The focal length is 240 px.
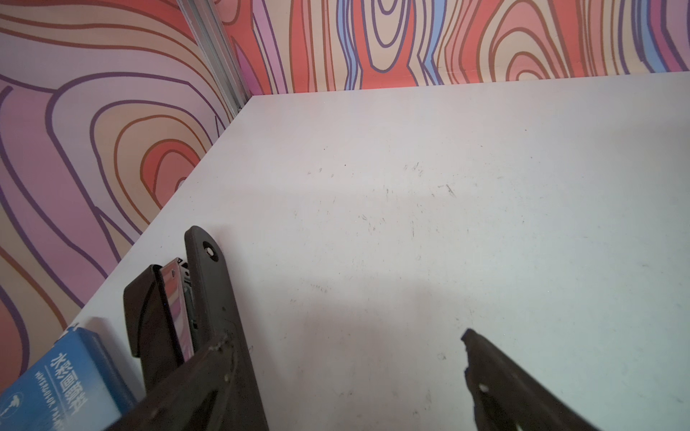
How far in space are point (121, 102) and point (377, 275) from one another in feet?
1.100

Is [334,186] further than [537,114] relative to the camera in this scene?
No

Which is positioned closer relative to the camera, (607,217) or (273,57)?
(607,217)

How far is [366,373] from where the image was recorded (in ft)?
0.487

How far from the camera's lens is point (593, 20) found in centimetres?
30.4

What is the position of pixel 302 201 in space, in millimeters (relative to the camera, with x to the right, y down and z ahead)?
(-44, -10, 249)

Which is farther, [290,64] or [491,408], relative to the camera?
[290,64]

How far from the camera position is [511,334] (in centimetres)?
15.1

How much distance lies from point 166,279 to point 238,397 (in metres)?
0.106

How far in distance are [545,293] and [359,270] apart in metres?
0.128

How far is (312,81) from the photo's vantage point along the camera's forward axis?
415 millimetres

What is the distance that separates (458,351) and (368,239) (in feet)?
0.318

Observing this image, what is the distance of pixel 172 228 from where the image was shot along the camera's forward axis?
24.9 centimetres

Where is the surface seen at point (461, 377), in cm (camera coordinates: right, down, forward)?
(6.8, 9.1, 14.1)

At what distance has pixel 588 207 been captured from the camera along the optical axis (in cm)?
20.0

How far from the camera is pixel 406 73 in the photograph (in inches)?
15.20

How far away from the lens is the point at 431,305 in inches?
6.64
